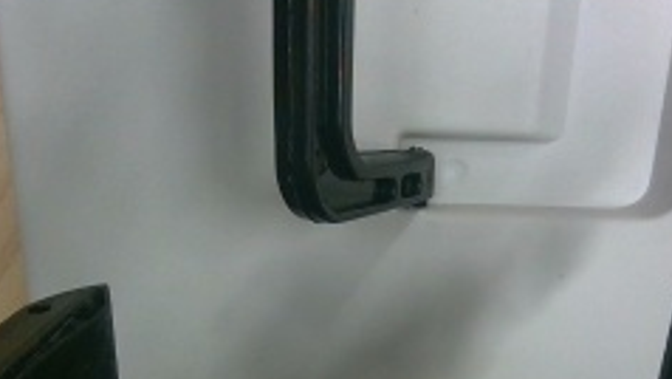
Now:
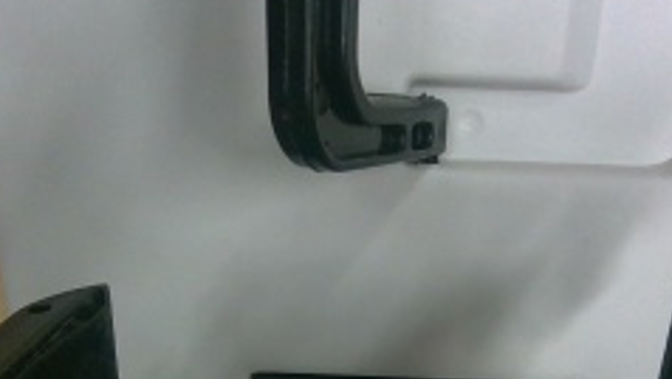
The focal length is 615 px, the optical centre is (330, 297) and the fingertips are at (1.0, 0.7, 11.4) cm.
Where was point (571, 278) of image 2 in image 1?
[549, 310]
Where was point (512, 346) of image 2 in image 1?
[496, 372]
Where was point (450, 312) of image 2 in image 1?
[439, 341]
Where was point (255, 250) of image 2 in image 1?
[261, 286]
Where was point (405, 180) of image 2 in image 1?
[396, 223]
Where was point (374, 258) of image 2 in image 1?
[368, 293]
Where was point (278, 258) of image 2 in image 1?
[282, 293]
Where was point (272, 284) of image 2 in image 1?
[277, 316]
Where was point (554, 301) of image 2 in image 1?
[534, 330]
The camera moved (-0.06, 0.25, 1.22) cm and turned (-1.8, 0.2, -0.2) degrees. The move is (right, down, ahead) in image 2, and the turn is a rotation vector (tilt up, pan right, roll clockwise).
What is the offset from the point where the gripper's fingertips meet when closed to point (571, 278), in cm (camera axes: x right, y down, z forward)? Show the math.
Match in image 1: (549, 310)
Lens distortion: small, but the point shifts too little to triangulate reliably
Depth by eye ≈ 12.2 cm
Right of the camera = (x − centre x) × depth / focal length = (571 − 330) × 12.2 / 615 = 4.8 cm
Down from the camera = (y − centre y) × depth / focal length = (278 − 297) × 12.2 / 615 = -0.4 cm
Offset = (right, down, depth) − fingertips = (4.8, -0.4, 12.2) − (1.0, 0.7, 11.4) = (3.8, -1.1, 0.8) cm
Between the fingers? maybe
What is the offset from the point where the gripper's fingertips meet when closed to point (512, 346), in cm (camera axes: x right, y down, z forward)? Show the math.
Match in image 1: (496, 372)
Lens distortion: small
Without the rotation = (496, 372) rotated by (1.8, -0.2, 0.2) degrees = (493, 353)
Parallax in x = 493 − 512 = -19 px
Pixels from centre = 493 − 330 = 163 px
Depth = (focal length × move right − pixels from centre × move ahead) / parallax = (615 × (-0.06) − 163 × 1.22) / (-19) = (-36.9 − 198.86) / (-19) = -235.76 / (-19) = 12.4 cm
Right of the camera = (x − centre x) × depth / focal length = (512 − 330) × 12.4 / 615 = 3.7 cm
Down from the camera = (y − centre y) × depth / focal length = (346 − 297) × 12.4 / 615 = 1.0 cm
Offset = (right, down, depth) − fingertips = (3.7, 1.0, 12.4) − (1.0, 0.7, 11.4) = (2.7, 0.3, 1.0) cm
Between the fingers? maybe
